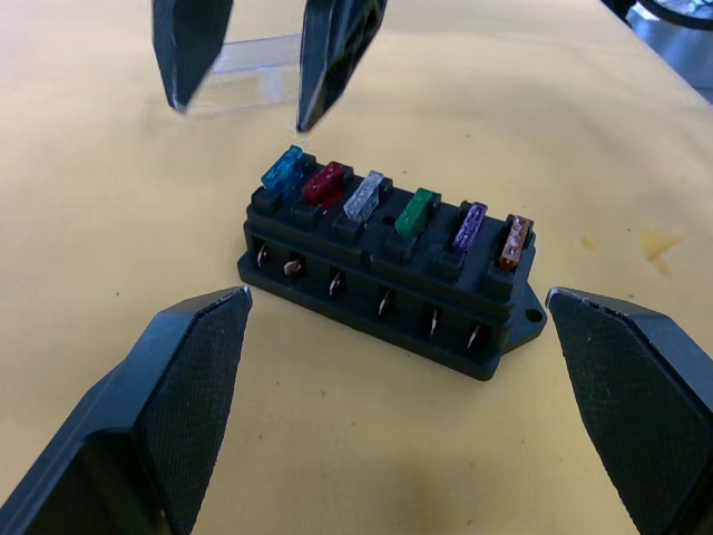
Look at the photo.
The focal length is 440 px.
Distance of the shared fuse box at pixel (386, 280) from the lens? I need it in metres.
0.135 meters
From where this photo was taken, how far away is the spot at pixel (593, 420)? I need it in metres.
0.083 meters
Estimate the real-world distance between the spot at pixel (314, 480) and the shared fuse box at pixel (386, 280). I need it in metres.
0.060 meters
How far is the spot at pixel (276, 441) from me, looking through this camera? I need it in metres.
0.124 meters
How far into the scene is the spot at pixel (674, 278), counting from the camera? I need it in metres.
0.164 meters
